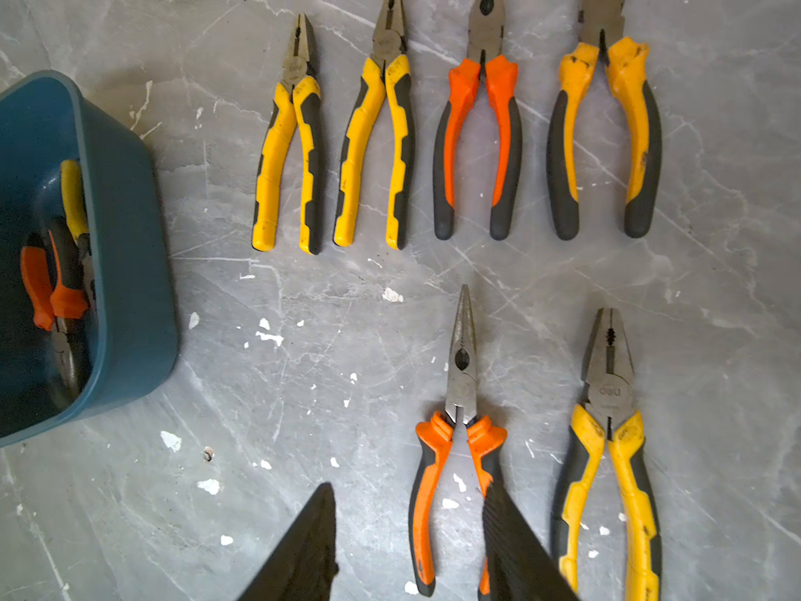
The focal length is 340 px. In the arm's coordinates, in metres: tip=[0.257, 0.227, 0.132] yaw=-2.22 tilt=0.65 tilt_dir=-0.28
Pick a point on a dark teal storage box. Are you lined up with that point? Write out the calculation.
Dark teal storage box: at (130, 237)
Where the gripper would land if it went straight down: (454, 427)
Offset right in the picture ≈ -0.228 m
Offset up in the picture ≈ 0.117 m
Picture right, in the arm's axes = (cos(yaw), sin(yaw)) = (cos(-2.22), sin(-2.22)) = (-0.605, -0.797)
Picture up, in the arm's axes = (-sin(yaw), cos(yaw)) = (0.797, -0.605)
Move = offset right × picture right + offset up × picture up = -0.228 × (-0.605, -0.797) + 0.117 × (0.797, -0.605) = (0.231, 0.111) m
Goal = tip + move = (0.257, 0.227) + (0.231, 0.111) = (0.488, 0.338) m
Length of the move = √(0.231² + 0.111²) = 0.256 m
Lined up (within 0.02 m)? 0.256 ≥ 0.02, so no
